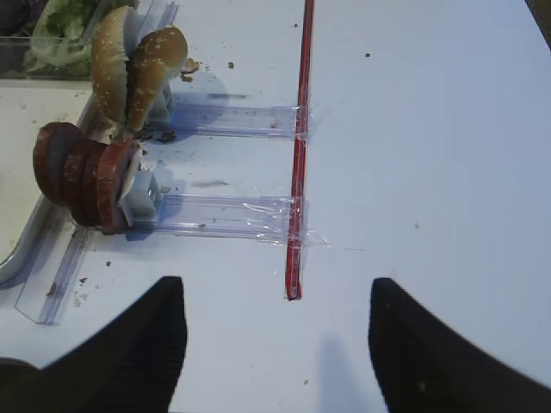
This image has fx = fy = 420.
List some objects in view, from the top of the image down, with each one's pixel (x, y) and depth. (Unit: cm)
1. sesame burger bun: [114, 40]; 31.0 cm
2. green lettuce: [60, 42]; 39.8 cm
3. clear plastic container: [34, 52]; 40.9 cm
4. sesame burger bun: [160, 57]; 33.1 cm
5. white tray: [25, 107]; 41.3 cm
6. clear plastic rail: [275, 122]; 40.2 cm
7. brown burger patty: [55, 140]; 28.5 cm
8. brown burger patty: [115, 160]; 29.1 cm
9. red strip: [294, 291]; 30.2 cm

